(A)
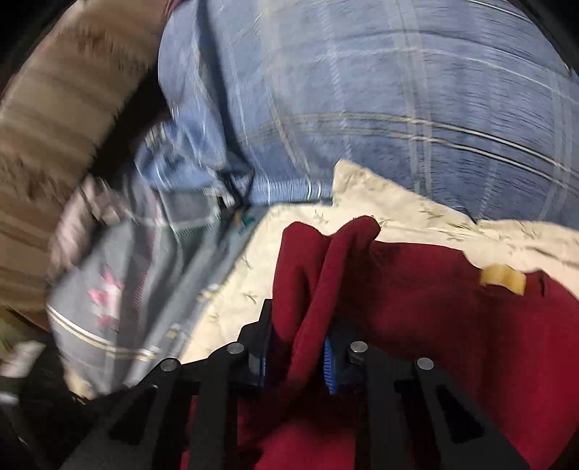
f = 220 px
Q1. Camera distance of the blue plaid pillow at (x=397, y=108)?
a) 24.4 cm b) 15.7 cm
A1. b

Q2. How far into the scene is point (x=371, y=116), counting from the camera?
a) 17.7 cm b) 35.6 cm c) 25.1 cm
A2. a

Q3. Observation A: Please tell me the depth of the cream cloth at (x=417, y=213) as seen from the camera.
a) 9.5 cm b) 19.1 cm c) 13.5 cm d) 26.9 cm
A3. b

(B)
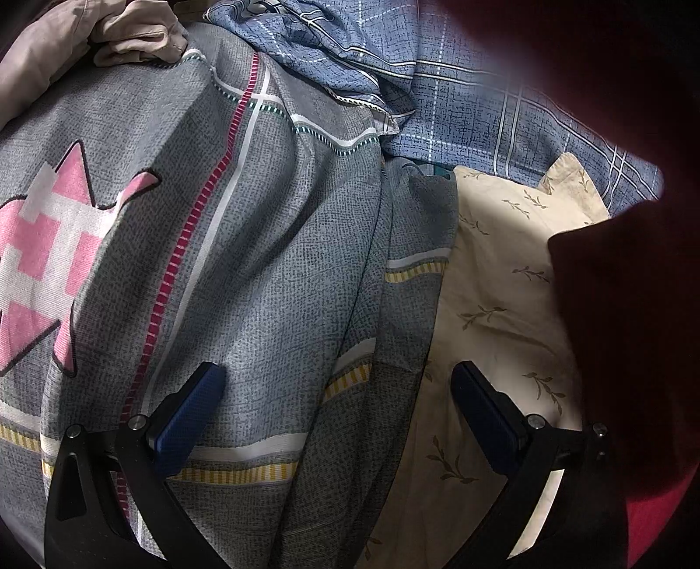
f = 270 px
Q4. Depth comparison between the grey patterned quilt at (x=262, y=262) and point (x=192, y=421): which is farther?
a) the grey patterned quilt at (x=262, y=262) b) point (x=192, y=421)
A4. a

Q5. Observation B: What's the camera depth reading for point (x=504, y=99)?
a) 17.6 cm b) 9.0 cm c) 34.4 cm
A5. a

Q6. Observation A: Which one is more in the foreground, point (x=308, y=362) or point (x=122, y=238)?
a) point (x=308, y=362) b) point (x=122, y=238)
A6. a

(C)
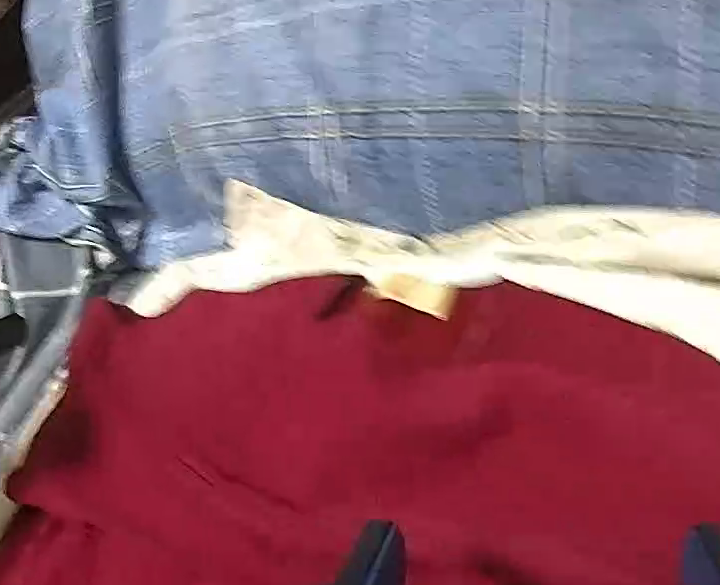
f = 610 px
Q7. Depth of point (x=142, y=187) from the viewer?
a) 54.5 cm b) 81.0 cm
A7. a

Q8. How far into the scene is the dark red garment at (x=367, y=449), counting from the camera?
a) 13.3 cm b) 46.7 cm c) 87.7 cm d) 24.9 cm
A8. d

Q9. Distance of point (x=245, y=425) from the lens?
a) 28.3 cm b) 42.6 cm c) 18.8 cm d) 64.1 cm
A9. a

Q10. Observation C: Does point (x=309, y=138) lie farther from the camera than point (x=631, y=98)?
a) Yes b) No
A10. a

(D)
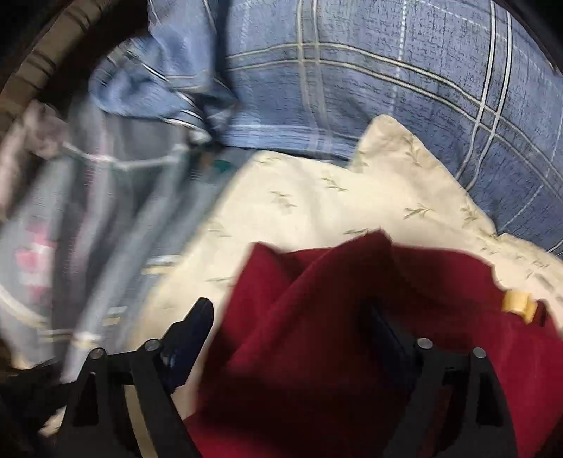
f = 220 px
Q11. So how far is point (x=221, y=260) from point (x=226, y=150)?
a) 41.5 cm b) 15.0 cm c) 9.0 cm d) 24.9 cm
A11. b

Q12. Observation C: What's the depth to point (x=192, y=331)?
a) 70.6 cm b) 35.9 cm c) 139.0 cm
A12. b

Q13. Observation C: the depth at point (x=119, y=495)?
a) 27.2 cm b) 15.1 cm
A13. a

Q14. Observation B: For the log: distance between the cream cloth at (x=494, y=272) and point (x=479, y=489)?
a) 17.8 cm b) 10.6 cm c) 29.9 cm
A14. b

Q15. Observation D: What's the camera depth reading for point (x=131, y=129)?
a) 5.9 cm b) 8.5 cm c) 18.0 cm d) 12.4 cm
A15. c

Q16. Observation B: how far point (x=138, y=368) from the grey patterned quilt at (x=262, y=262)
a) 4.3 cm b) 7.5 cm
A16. b

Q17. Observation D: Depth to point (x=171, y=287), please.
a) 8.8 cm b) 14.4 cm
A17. b

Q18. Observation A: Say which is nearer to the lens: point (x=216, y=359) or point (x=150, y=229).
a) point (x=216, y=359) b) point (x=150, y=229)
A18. a

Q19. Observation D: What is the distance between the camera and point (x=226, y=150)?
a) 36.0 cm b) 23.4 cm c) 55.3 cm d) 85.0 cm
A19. b

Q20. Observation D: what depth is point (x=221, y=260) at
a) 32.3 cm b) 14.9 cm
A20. b

